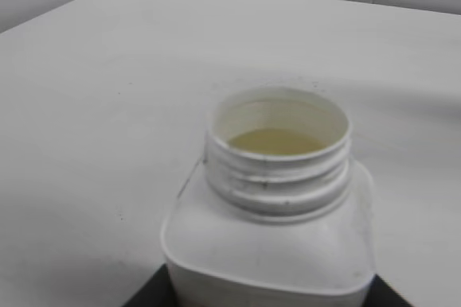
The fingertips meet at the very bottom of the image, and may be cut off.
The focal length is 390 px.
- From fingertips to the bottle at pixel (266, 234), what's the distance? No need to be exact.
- About 3 cm from the bottle at pixel (266, 234).
